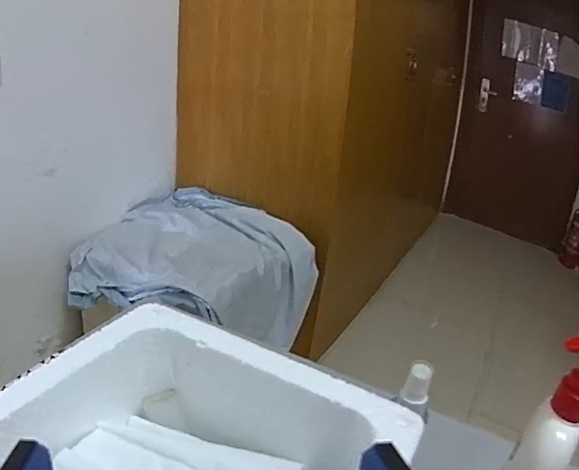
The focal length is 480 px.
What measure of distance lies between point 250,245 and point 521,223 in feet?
9.406

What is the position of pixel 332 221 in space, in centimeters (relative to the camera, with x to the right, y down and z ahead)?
(12.8, -4.1, 142.8)

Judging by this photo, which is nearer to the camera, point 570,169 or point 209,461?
point 209,461

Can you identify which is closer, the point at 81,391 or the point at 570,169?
the point at 81,391

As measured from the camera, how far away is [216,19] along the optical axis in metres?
1.377

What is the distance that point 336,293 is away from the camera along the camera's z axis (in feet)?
5.554

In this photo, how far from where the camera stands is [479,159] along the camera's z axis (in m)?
3.473

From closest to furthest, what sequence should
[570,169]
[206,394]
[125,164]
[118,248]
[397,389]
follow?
1. [206,394]
2. [118,248]
3. [125,164]
4. [397,389]
5. [570,169]

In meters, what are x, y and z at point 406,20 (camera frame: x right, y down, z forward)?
(0.468, -0.825, 1.651)

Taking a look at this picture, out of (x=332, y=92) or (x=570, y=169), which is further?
(x=570, y=169)

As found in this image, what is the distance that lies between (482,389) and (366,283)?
0.676 m

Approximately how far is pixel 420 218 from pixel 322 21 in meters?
1.851

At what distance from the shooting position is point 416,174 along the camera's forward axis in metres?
2.445

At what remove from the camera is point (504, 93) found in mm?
3237

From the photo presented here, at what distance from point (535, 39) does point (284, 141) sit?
2.743 metres

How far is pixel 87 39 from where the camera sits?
113.7cm

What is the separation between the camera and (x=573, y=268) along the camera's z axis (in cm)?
310.6

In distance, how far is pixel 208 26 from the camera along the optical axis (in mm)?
1397

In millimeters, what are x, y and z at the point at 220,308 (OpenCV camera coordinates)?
(-165, 176, 1122)

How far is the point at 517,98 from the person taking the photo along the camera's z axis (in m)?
3.198

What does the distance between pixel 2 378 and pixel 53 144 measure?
680 mm

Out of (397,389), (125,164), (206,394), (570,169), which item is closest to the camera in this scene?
(206,394)

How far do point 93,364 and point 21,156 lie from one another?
1.036 meters
